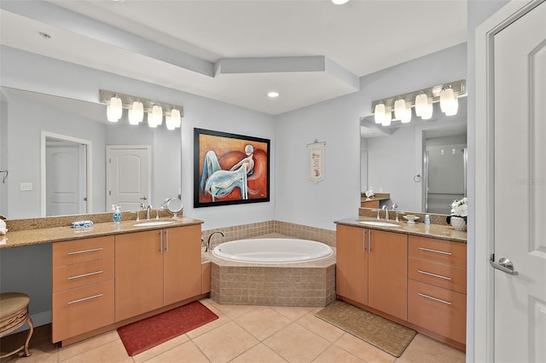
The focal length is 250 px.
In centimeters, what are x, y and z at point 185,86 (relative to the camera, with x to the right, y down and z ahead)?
(-104, -113, 298)

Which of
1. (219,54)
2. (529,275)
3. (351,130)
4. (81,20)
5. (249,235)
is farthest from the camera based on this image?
(249,235)

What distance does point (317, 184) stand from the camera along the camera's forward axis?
3.61 m

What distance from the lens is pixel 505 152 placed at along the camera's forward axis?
48.4 inches

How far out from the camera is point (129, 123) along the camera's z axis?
274 cm

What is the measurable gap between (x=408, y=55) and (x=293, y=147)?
189cm

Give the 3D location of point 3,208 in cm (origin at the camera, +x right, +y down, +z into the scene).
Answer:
(-224, 22, 209)

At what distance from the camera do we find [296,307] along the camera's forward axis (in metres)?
2.60

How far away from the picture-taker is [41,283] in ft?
7.48

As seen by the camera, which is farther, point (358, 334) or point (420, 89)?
point (420, 89)

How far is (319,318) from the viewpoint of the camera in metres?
2.39

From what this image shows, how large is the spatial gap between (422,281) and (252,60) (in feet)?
8.54

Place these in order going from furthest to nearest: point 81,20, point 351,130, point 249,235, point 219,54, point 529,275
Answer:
point 249,235, point 351,130, point 219,54, point 81,20, point 529,275

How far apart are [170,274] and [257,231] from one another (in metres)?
1.63

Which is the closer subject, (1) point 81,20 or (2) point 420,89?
(1) point 81,20

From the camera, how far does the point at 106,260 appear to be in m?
2.12

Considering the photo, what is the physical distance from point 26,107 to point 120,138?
29.5 inches

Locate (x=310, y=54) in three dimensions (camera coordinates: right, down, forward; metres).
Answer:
(0.37, -1.28, 2.53)

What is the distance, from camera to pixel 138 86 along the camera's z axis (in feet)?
9.20

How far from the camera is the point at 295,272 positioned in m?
2.61

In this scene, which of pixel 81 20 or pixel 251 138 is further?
pixel 251 138

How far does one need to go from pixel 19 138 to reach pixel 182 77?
1.51 metres

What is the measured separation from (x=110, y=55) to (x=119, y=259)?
1.81 m
